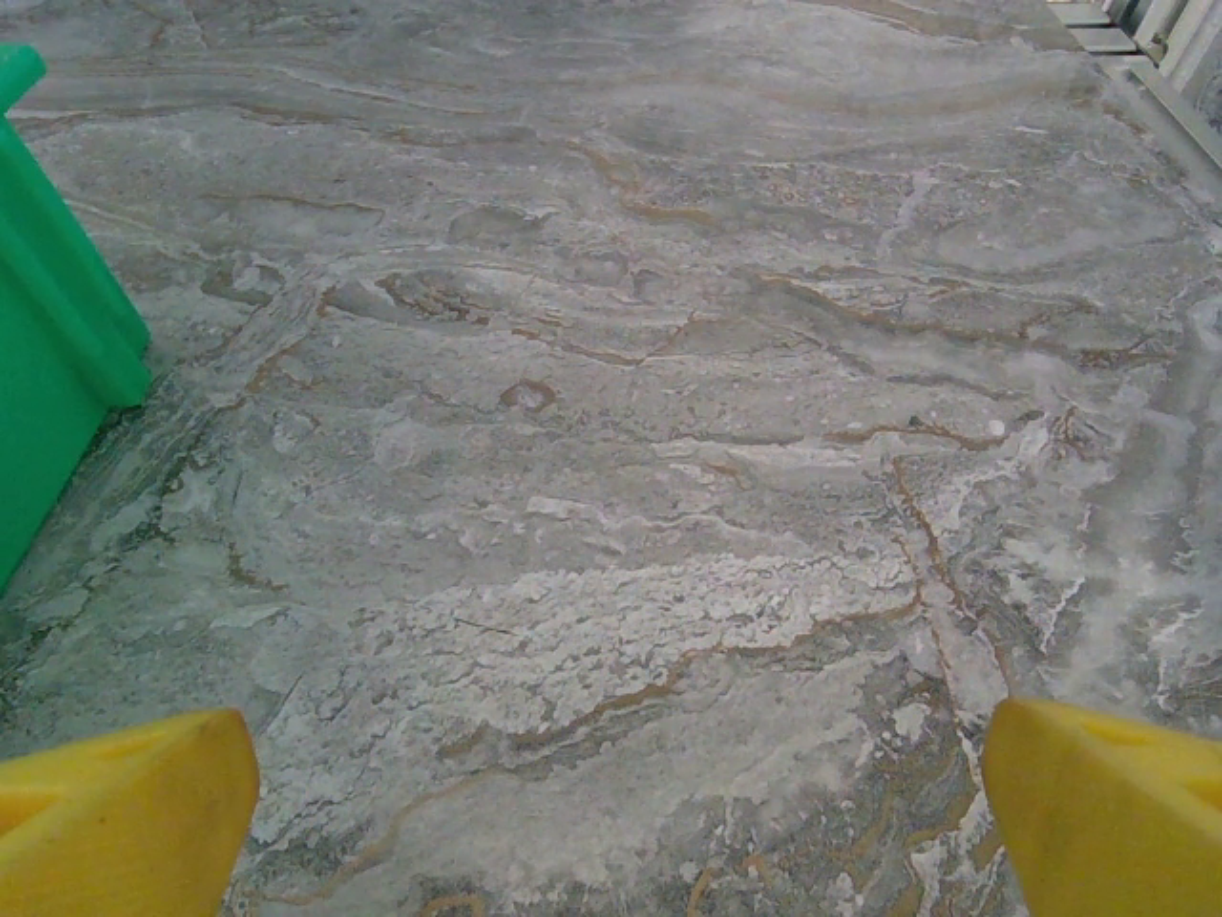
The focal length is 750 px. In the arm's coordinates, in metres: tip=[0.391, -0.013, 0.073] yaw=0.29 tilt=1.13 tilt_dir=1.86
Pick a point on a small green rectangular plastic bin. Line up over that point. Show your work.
Small green rectangular plastic bin: pixel (73, 339)
Spot straight below the gripper: (623, 845)
Gap right in the picture: about -0.126 m
Gap up in the picture: about 0.101 m
Picture right, in the arm's axes = (cos(yaw), sin(yaw)) = (cos(0.29), sin(0.29)) = (0.958, 0.286)
Picture up, in the arm's axes = (-sin(yaw), cos(yaw)) = (-0.286, 0.958)
Move = gap right * picture right + gap up * picture up = -0.126 * (0.958, 0.286) + 0.101 * (-0.286, 0.958) = (-0.150, 0.061) m
Target = tip + move = (0.391, -0.013) + (-0.150, 0.061) = (0.241, 0.048) m
Distance to move = sqrt((-0.150)^2 + 0.061^2) = 0.162 m
Lined up before moving (within 0.02 m)? 0.162 >= 0.02, so no
